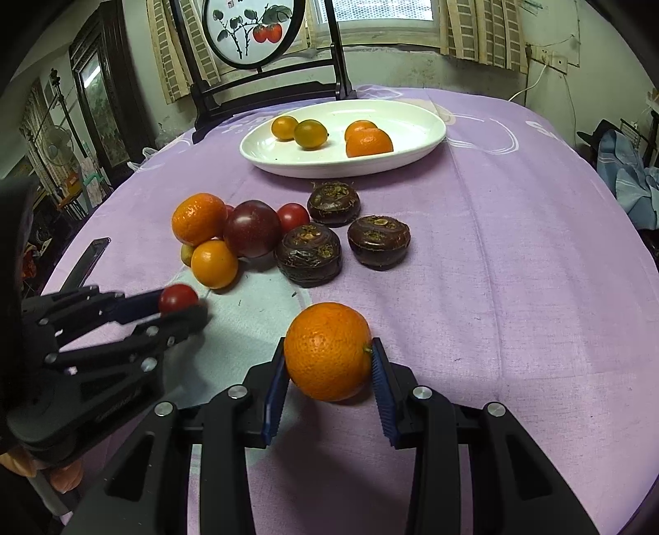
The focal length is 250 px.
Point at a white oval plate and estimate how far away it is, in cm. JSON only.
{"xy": [415, 131], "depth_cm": 28.1}
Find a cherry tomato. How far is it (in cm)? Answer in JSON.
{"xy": [177, 296], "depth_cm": 14.2}
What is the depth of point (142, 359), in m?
0.088
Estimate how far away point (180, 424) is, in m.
0.060
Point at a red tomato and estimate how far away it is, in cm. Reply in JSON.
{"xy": [293, 214], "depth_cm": 18.0}
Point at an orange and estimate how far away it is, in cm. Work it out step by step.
Pixel: (328, 338)
Endpoints: (327, 302), (327, 401)
Apparent size = 401 - 302 = 99 px
Real size ≈ 4.2 cm
Depth = focal length × real size / apparent size = 250 × 4.2 / 99 = 10.6 cm
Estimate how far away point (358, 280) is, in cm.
16.1
